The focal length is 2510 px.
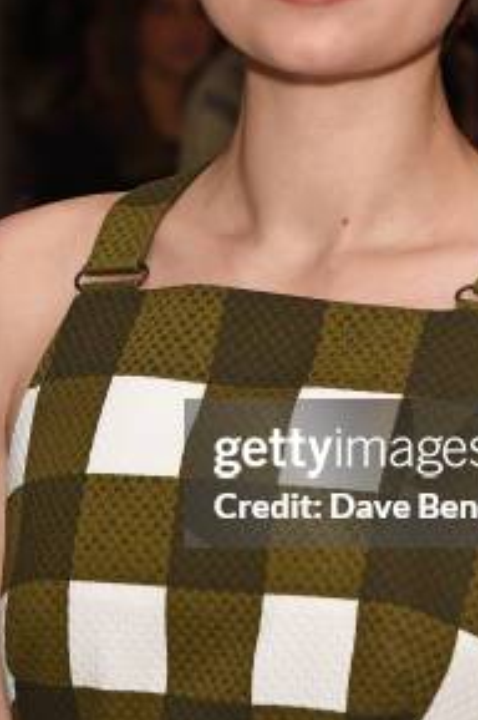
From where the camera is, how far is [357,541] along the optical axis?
4.88ft

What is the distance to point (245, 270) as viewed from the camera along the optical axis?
1.60 meters

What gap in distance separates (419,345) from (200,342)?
0.14 m

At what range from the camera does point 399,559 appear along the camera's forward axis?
1477mm

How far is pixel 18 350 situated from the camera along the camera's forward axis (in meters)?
1.66

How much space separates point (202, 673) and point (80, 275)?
285 mm

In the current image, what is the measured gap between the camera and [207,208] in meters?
1.66

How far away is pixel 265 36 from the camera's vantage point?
1499mm

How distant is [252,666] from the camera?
1495 mm

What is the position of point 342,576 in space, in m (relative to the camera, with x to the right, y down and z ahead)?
(0.06, 0.13, 1.48)

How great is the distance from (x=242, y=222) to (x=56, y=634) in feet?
0.96

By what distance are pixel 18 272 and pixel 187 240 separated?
12 cm

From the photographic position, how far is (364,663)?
1.47 m

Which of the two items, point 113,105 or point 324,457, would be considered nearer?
point 324,457

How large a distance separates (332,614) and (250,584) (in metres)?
0.05

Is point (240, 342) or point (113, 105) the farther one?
point (113, 105)

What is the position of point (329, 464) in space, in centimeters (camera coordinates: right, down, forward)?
(5, 6, 150)

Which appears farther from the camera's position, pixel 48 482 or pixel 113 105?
pixel 113 105

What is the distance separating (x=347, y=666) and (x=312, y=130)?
0.34 metres

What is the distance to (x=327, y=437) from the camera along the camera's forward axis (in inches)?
59.2

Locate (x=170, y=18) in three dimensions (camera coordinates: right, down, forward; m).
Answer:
(-0.14, -0.69, 5.04)
